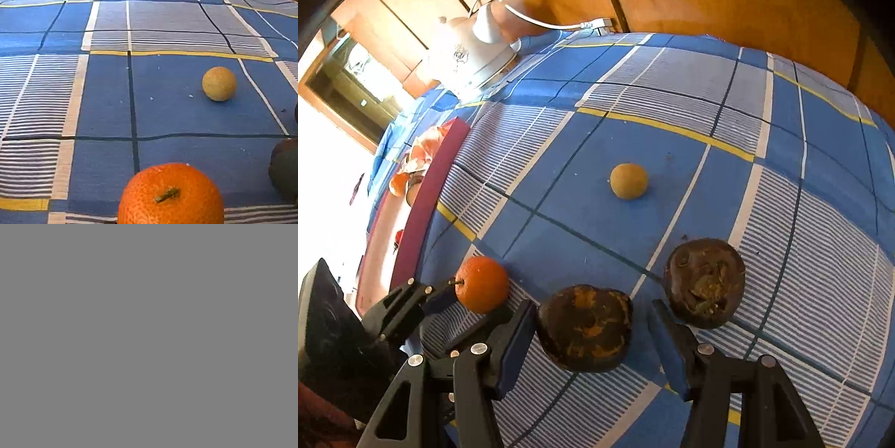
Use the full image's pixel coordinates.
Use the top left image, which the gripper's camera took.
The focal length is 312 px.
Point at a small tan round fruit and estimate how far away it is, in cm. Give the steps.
Pixel: (219, 84)
Edges: (201, 81), (236, 86)
Apparent size = √((236 − 201)² + (86 − 81)²) = 35 px
Actual size ≈ 2.4 cm
Distance = focal length × actual size / apparent size = 312 × 2.4 / 35 = 21.4 cm
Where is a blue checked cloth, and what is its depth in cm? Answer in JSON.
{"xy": [89, 113], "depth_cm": 18.7}
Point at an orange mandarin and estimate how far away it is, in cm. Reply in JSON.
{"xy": [170, 214], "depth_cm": 9.9}
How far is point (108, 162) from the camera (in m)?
0.157
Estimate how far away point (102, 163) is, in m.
0.156
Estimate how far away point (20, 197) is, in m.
0.133
